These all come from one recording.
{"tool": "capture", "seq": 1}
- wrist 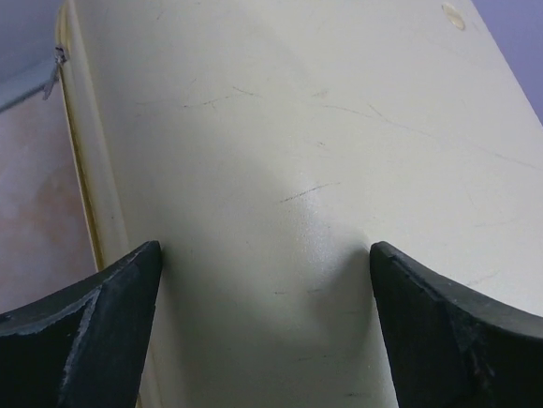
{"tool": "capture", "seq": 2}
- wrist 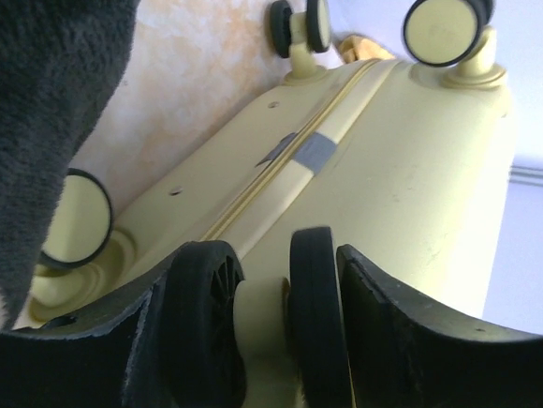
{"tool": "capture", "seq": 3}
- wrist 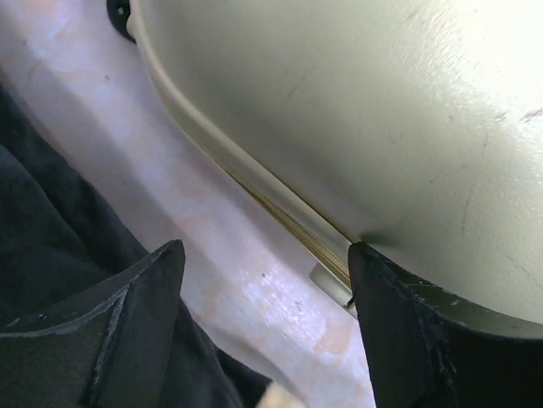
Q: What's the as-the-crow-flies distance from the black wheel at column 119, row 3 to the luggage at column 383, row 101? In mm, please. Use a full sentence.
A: The black wheel at column 119, row 3 and the luggage at column 383, row 101 are 233 millimeters apart.
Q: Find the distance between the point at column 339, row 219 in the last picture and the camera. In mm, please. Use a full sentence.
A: The distance from the camera to the point at column 339, row 219 in the last picture is 135 millimeters.
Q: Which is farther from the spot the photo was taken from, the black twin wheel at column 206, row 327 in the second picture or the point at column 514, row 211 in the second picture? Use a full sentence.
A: Of the black twin wheel at column 206, row 327 in the second picture and the point at column 514, row 211 in the second picture, the one with the larger depth is the point at column 514, row 211 in the second picture.
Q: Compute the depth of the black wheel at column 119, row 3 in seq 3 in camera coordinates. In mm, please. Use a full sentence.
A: Looking through the camera, the black wheel at column 119, row 3 in seq 3 is about 257 millimeters away.
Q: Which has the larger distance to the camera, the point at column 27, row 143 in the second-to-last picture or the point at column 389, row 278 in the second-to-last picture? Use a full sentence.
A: Of the point at column 27, row 143 in the second-to-last picture and the point at column 389, row 278 in the second-to-last picture, the more distant from the viewpoint is the point at column 389, row 278 in the second-to-last picture.
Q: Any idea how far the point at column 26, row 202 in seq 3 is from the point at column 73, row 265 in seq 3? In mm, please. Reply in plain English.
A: Straight-line distance, the point at column 26, row 202 in seq 3 to the point at column 73, row 265 in seq 3: 35 millimeters.
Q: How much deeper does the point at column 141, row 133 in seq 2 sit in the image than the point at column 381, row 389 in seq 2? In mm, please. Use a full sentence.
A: The point at column 141, row 133 in seq 2 is more remote from the camera than the point at column 381, row 389 in seq 2 by 190 millimeters.
